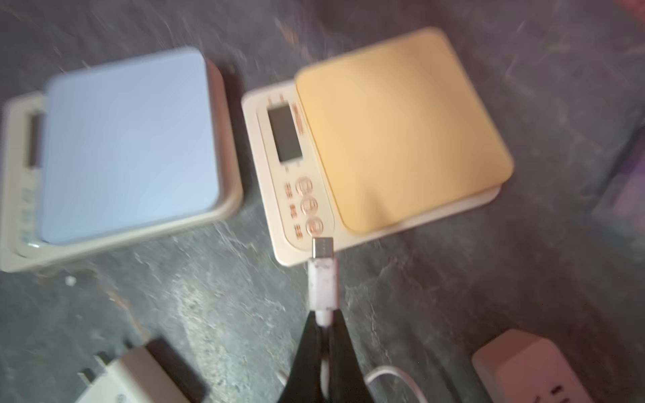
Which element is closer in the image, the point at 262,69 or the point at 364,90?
the point at 364,90

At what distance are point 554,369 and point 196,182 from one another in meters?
0.255

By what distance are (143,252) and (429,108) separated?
24.8cm

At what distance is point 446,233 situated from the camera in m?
0.182

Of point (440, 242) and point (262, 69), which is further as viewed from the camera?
point (262, 69)

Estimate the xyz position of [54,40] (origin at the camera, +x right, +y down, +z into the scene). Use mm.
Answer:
(-273, -151, 233)

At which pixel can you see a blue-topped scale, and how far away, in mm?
(129, 146), 169 mm

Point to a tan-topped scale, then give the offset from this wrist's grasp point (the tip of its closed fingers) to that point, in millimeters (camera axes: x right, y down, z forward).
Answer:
(401,133), offset (60, -94, 70)

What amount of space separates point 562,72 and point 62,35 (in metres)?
0.502

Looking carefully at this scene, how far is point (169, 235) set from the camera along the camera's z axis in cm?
18.5

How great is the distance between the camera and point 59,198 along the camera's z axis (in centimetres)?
16.0

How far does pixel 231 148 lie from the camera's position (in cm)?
18.4

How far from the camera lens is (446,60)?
17.9cm

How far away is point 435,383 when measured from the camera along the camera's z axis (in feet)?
0.524

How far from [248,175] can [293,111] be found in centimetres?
6.4

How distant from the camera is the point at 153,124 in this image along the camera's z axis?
0.172 metres

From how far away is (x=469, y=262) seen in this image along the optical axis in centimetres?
17.7

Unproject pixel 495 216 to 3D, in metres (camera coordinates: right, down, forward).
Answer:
(0.145, 0.015, 0.185)
